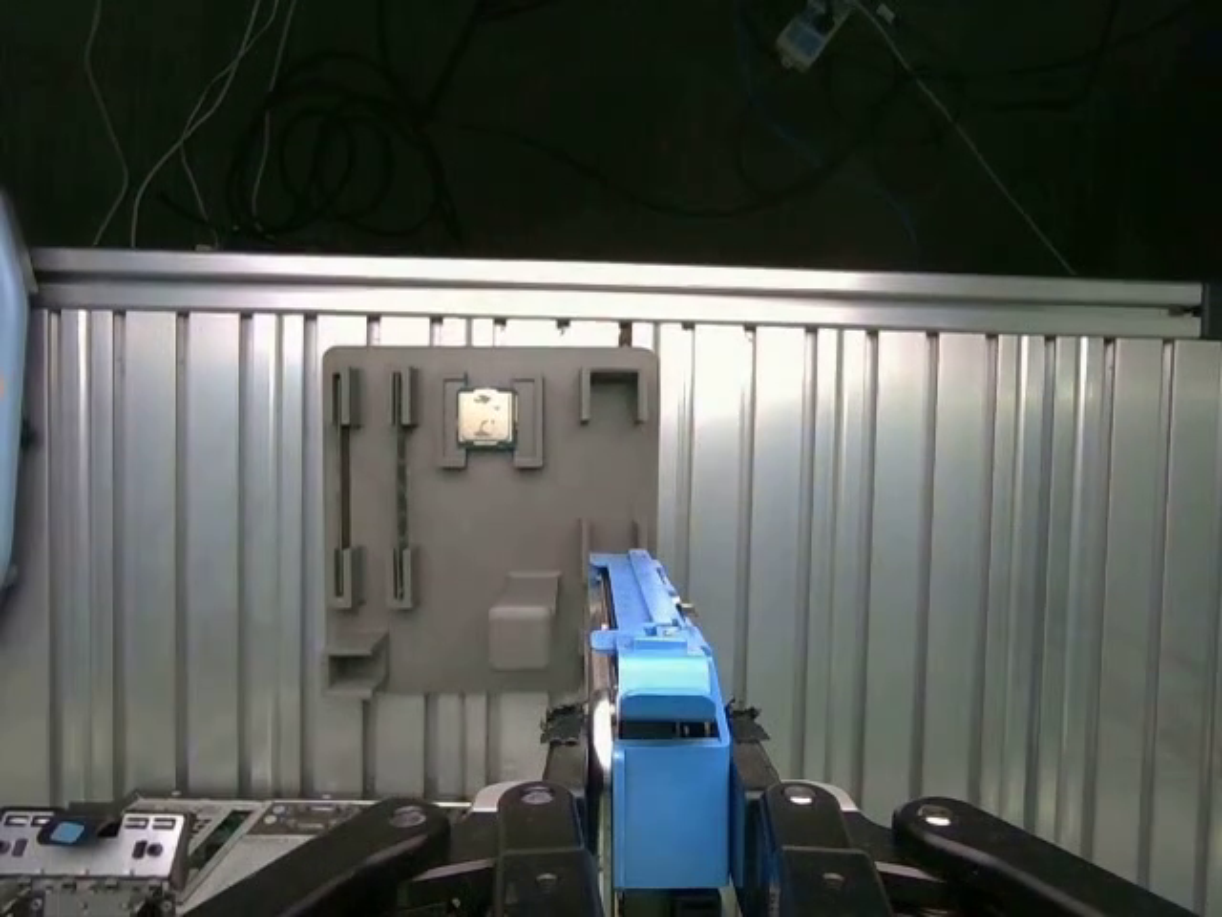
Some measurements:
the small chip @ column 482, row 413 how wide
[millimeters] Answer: about 35 millimetres
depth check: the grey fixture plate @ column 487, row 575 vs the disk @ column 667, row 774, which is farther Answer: the grey fixture plate
